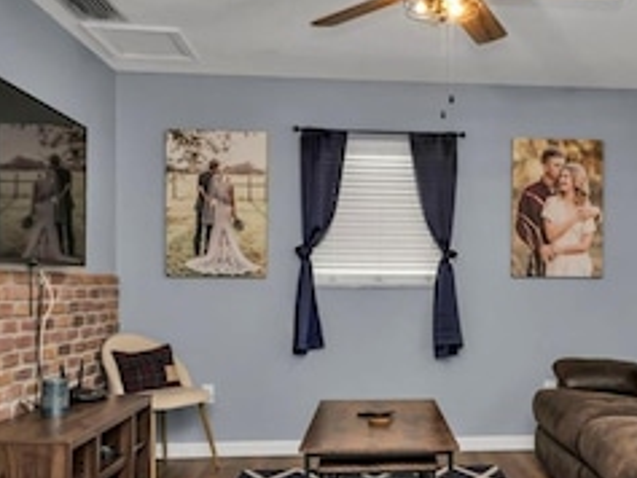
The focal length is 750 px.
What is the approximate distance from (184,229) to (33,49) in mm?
1543

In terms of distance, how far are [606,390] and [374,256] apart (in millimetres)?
1792

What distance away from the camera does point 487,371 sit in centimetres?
508

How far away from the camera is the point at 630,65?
181 inches

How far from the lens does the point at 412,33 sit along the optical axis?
4.22 meters

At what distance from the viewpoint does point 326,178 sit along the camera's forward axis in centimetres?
513

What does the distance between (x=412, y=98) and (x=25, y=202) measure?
8.73 feet

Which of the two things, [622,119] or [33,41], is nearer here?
[33,41]

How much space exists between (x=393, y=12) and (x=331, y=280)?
193 cm

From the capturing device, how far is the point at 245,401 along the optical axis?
515 cm

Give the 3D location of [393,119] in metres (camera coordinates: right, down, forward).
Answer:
(0.55, -0.81, 5.20)

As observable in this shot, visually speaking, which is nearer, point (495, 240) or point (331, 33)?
point (331, 33)

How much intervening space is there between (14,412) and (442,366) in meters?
2.64

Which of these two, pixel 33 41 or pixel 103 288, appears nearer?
pixel 33 41

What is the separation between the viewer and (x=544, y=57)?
4490mm

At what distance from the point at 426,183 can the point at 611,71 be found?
1.43 meters

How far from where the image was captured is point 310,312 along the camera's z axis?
5088 millimetres

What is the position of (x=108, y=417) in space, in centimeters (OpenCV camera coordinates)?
(-92, 83, 362)

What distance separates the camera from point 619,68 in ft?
15.3

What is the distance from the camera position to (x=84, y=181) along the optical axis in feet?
13.8

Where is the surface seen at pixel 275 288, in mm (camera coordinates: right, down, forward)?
(-247, 345, 5186)
